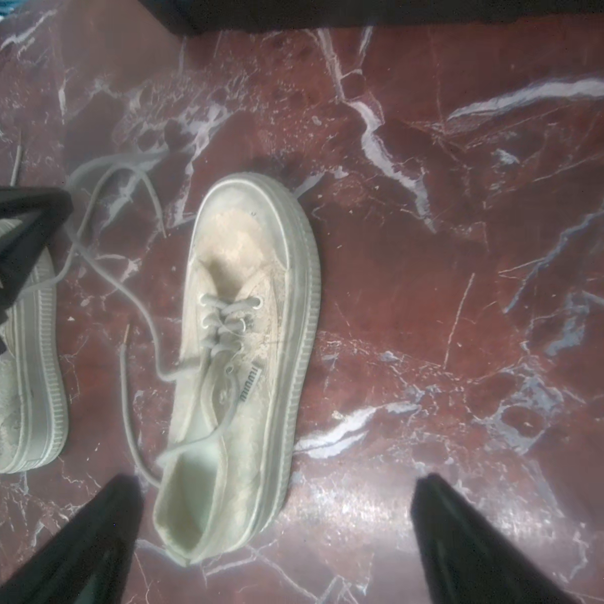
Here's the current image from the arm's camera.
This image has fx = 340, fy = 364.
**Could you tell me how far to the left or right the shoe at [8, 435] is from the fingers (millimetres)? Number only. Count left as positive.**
248

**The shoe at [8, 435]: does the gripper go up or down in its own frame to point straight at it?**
down

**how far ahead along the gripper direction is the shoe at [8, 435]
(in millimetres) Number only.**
164

